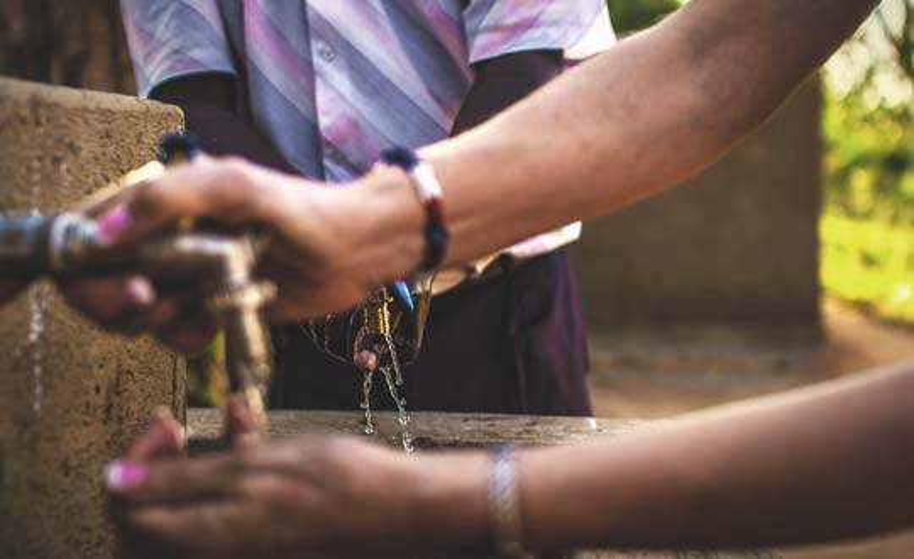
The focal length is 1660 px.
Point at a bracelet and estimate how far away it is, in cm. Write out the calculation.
Position in the image: (427, 200)
Endpoints: (405, 148), (440, 265)
Size in the image = √((440 - 405)² + (265 - 148)²) = 122 px
Physical size ≈ 6.0 cm
Distance from the camera = focal length × physical size / size in the image = 1660 × 6.0 / 122 = 81.6 cm
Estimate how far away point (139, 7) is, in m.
1.05
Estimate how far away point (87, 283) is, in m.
0.73
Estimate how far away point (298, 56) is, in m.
1.03
